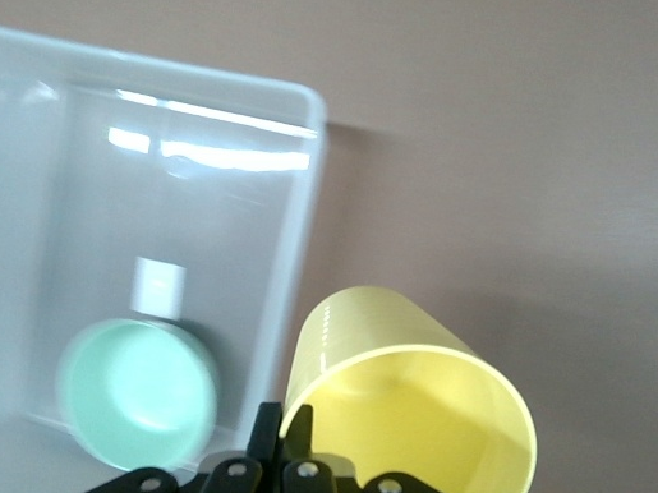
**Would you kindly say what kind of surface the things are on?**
A plain, brownish-grey surface

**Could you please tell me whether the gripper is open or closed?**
The gripper looks nearly closed, with its fingers close together.

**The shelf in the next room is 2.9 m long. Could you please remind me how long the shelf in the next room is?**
2.9 m

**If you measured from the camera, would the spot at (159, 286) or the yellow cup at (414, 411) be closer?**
the yellow cup

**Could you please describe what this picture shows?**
A black gripper is at the rim of a yellow cup, beside a clear plastic bin with a round mint green container in it, on a plain brownish-grey surface.

